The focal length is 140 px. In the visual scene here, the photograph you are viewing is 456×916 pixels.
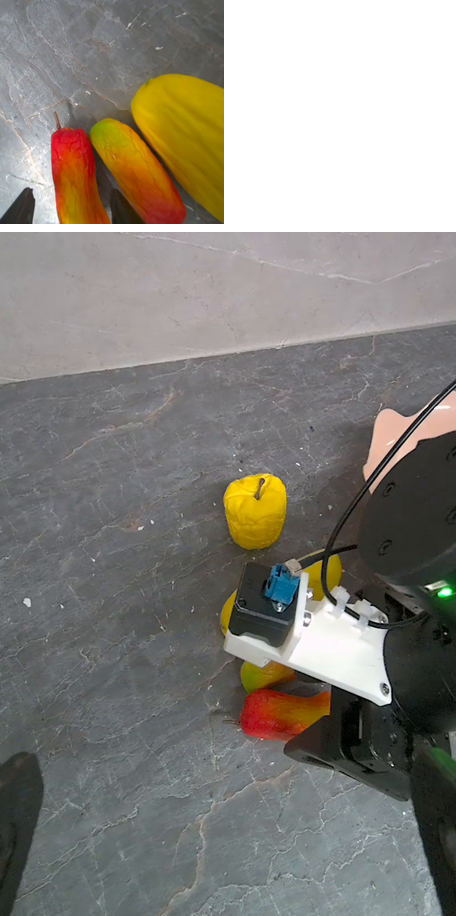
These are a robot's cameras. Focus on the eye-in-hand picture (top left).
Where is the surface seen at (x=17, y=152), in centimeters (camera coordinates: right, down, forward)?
(-9.4, 3.9, 12.4)

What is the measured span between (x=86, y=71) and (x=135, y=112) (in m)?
0.059

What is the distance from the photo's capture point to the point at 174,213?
10.2 centimetres

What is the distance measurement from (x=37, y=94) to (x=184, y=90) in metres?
0.119

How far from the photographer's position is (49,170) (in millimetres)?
127

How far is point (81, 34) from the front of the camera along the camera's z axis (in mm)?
135

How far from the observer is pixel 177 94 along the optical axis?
3.80 inches

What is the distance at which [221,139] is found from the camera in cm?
9.3

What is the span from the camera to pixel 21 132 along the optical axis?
125 mm

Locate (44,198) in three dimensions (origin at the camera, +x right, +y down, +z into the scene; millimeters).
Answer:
(-65, 79, 125)

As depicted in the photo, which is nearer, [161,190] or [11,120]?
[161,190]

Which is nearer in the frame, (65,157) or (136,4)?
(65,157)

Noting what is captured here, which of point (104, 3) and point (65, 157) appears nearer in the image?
point (65, 157)

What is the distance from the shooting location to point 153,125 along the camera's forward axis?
0.333 ft

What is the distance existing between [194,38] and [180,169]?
104 mm

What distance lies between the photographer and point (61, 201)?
0.093 m

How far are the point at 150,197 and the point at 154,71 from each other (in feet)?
0.307

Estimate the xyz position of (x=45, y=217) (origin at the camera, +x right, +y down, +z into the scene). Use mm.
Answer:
(-63, 95, 124)

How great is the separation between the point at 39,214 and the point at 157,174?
0.370 feet

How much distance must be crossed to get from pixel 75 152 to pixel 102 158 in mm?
21

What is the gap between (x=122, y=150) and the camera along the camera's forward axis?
100mm
